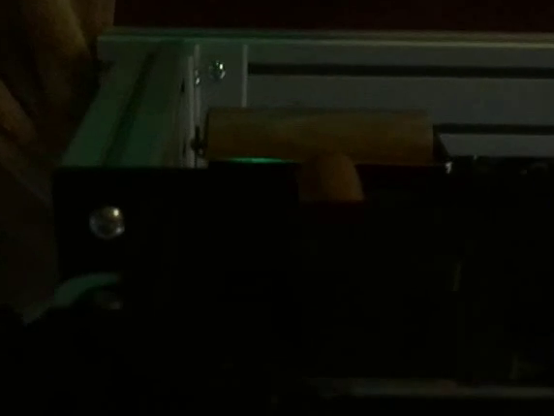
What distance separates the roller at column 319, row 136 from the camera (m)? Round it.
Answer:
Around 0.35 m.
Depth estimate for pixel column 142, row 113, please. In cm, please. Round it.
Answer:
Roughly 32 cm from the viewpoint.
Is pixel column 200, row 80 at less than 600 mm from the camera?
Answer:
yes
